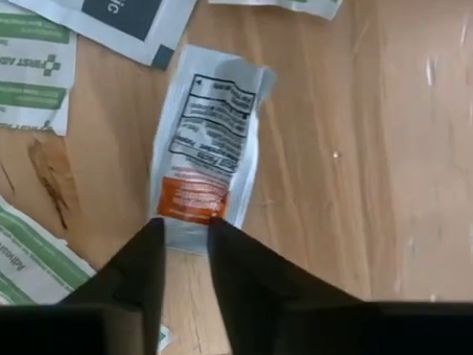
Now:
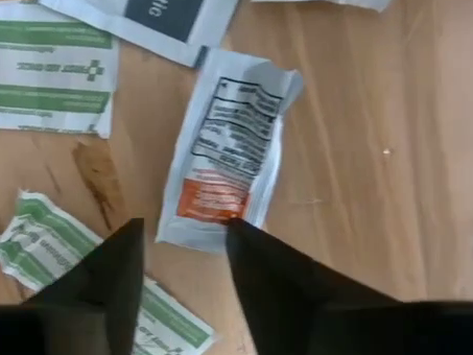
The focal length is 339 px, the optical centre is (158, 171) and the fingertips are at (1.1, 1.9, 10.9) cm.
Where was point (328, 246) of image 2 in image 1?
[280, 247]
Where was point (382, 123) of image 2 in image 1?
[332, 128]
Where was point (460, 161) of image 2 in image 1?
[401, 166]
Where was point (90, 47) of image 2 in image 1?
[46, 41]
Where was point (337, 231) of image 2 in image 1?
[290, 232]
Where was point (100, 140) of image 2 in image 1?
[57, 137]
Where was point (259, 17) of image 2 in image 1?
[216, 19]
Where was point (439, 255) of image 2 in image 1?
[382, 255]
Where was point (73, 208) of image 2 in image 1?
[27, 206]
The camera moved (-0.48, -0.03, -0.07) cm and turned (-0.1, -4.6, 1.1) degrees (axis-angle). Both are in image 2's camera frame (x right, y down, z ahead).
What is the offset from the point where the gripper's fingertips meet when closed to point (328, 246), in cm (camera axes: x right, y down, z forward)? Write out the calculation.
Same point in image 1: (280, 247)
Lens distortion: small
Corrected for the turn = (280, 247) rotated by (0.1, 4.6, -1.1) degrees = (313, 246)
Parallax in x = 313 - 328 = -15 px
Pixels from centre = 313 - 158 = 155 px
Depth = (focal length * move right - pixels from centre * move ahead) / parallax = (339 * (-0.48) - 155 * (-0.07)) / (-15) = (-162.72 - (-10.85)) / (-15) = -151.87 / (-15) = 10.1 cm
Right of the camera = (x - centre x) * depth / focal length = (328 - 158) * 10.1 / 339 = 5.1 cm
Down from the camera = (y - centre y) * depth / focal length = (246 - 171) * 10.1 / 339 = 2.2 cm
From the fingertips = (right, down, depth) - fingertips = (5.1, 2.2, 10.1) - (1.1, 1.9, 10.9) = (4.0, 0.3, -0.8) cm
Is that point where the fingertips would close? maybe
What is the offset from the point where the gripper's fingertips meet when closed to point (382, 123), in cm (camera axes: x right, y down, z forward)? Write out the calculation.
Same point in image 1: (332, 128)
Lens distortion: small, but the shift is too small to rely on once the turn is undone
Estimated depth ~ 9.1 cm
Right of the camera = (x - centre x) * depth / focal length = (382 - 158) * 9.1 / 339 = 6.0 cm
Down from the camera = (y - centre y) * depth / focal length = (123 - 171) * 9.1 / 339 = -1.3 cm
From the fingertips = (right, down, depth) - fingertips = (6.0, -1.3, 9.1) - (1.1, 1.9, 10.9) = (4.9, -3.2, -1.8) cm
Is that point where the fingertips would close? no
